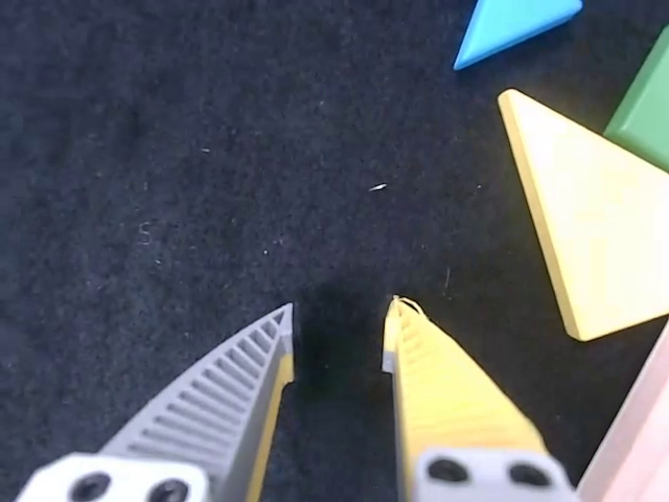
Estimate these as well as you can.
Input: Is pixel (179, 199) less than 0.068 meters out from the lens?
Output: no
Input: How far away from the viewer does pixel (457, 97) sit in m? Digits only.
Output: 0.129
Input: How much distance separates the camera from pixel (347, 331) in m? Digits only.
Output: 0.132
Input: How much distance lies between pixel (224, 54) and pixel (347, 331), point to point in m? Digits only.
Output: 0.082
